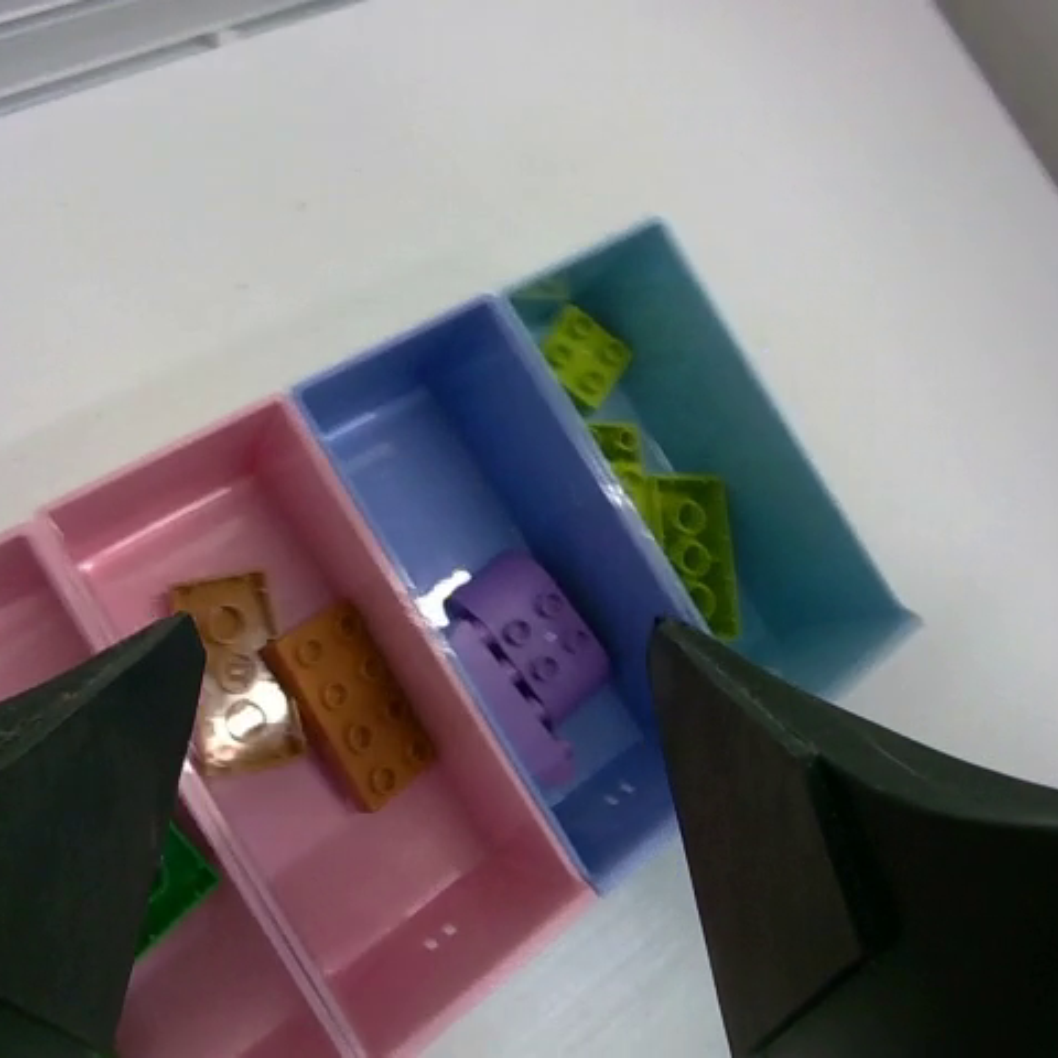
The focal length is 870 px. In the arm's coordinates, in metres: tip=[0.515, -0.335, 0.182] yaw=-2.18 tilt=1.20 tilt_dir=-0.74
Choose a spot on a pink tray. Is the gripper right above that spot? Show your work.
Pink tray: pixel (404, 904)
Going straight down, the gripper lands at: (310, 713)
Error right in the picture ~ 0.037 m
Error up in the picture ~ -0.061 m
Picture right, in the arm's axes = (cos(yaw), sin(yaw)) = (cos(-2.18), sin(-2.18)) = (-0.572, -0.820)
Picture up, in the arm's axes = (-sin(yaw), cos(yaw)) = (0.820, -0.572)
Move = error right * picture right + error up * picture up = 0.037 * (-0.572, -0.820) + (-0.061) * (0.820, -0.572) = (-0.071, 0.005) m
Goal = tip + move = (0.515, -0.335) + (-0.071, 0.005) = (0.444, -0.330) m
Distance to move = sqrt((-0.071)**2 + 0.005**2) = 0.071 m
Lined up (within 0.02 m)? 0.071 >= 0.02, so no
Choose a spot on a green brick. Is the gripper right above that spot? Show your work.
Green brick: pixel (587, 358)
Going straight down, the gripper lands at: (310, 713)
Error right in the picture ~ 0.099 m
Error up in the picture ~ 0.135 m
Picture right, in the arm's axes = (cos(yaw), sin(yaw)) = (cos(-2.18), sin(-2.18)) = (-0.572, -0.820)
Picture up, in the arm's axes = (-sin(yaw), cos(yaw)) = (0.820, -0.572)
Move = error right * picture right + error up * picture up = 0.099 * (-0.572, -0.820) + 0.135 * (0.820, -0.572) = (0.054, -0.158) m
Goal = tip + move = (0.515, -0.335) + (0.054, -0.158) = (0.569, -0.493) m
Distance to move = sqrt(0.054**2 + (-0.158)**2) = 0.167 m
Lined up (within 0.02 m)? 0.167 >= 0.02, so no
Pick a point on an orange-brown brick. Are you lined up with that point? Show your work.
Orange-brown brick: pixel (327, 662)
Going straight down, the gripper lands at: (310, 713)
Error right in the picture ~ 0.005 m
Error up in the picture ~ 0.016 m
Picture right, in the arm's axes = (cos(yaw), sin(yaw)) = (cos(-2.18), sin(-2.18)) = (-0.572, -0.820)
Picture up, in the arm's axes = (-sin(yaw), cos(yaw)) = (0.820, -0.572)
Move = error right * picture right + error up * picture up = 0.005 * (-0.572, -0.820) + 0.016 * (0.820, -0.572) = (0.010, -0.013) m
Goal = tip + move = (0.515, -0.335) + (0.010, -0.013) = (0.525, -0.348) m
Distance to move = sqrt(0.010**2 + (-0.013)**2) = 0.016 m
Lined up (within 0.02 m)? 0.016 < 0.02, so yes
